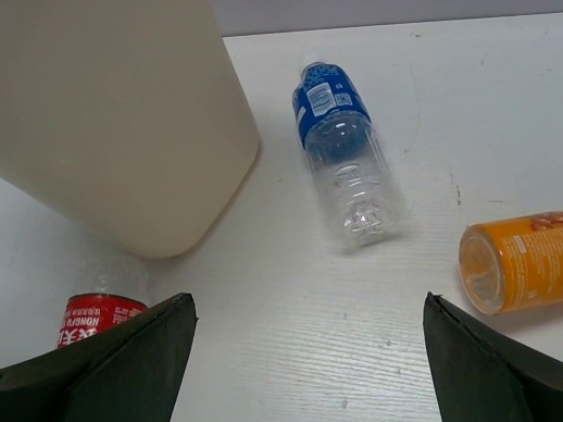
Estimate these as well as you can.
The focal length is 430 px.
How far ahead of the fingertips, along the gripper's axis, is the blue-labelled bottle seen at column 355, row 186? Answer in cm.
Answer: 16.2 centimetres
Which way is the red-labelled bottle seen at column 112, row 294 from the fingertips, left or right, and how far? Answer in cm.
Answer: left 16.2 centimetres
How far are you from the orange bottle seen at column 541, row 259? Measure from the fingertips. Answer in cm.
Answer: 18.2 centimetres
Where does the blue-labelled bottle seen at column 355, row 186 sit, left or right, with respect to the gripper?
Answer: right
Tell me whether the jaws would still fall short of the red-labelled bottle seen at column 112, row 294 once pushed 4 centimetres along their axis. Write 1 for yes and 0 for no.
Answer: 1
